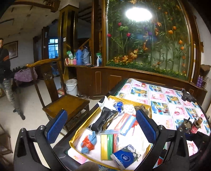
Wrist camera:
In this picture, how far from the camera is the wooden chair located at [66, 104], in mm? Around 840 millimeters.
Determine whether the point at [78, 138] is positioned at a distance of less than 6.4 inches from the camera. No
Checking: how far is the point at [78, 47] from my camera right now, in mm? Estimated at 1969 millimeters.
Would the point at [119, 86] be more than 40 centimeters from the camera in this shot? Yes
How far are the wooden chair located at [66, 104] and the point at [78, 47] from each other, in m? Looks like 1.697 meters.
